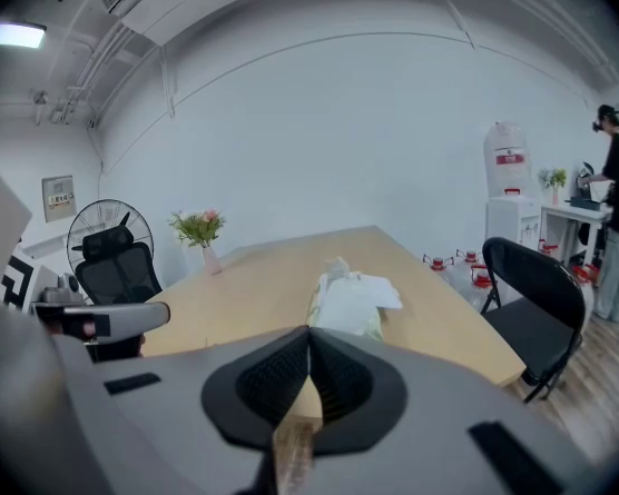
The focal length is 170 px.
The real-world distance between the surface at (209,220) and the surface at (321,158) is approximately 0.713 m.
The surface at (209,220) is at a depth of 0.663 m.
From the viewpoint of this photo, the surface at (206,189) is 1.132 m away.
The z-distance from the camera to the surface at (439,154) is 0.803 m.
